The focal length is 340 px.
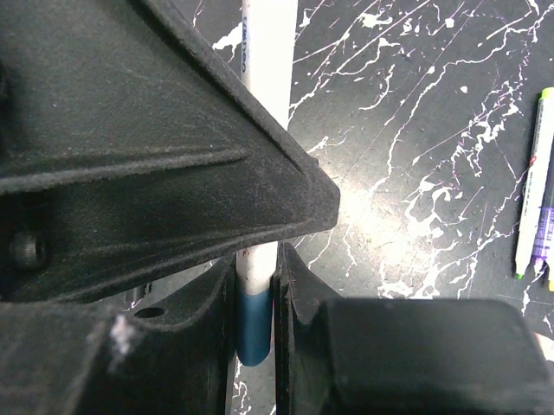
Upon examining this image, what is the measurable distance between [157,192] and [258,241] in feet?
0.090

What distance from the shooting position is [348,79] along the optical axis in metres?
0.242

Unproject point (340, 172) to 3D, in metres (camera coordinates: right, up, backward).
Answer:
(0.045, 0.027, -0.242)

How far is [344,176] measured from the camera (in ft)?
0.793

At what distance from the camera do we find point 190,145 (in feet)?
0.231

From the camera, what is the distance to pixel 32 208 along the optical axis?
6.3 centimetres

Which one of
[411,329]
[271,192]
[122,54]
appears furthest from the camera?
[271,192]

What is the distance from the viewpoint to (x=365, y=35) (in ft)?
0.793

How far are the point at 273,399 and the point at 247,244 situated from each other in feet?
0.665

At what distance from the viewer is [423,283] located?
0.239 m

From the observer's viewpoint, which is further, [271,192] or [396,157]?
[396,157]

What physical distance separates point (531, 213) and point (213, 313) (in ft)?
0.796

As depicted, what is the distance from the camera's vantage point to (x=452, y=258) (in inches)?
9.40

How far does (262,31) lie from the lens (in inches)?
3.00

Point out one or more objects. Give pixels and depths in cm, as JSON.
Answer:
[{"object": "spare pens", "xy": [535, 190], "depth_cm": 22.9}, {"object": "blue cap", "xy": [253, 333], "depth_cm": 11.4}]

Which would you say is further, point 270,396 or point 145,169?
point 270,396

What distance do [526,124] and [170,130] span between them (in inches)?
10.40

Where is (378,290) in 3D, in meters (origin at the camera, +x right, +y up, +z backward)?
(0.071, -0.057, -0.240)
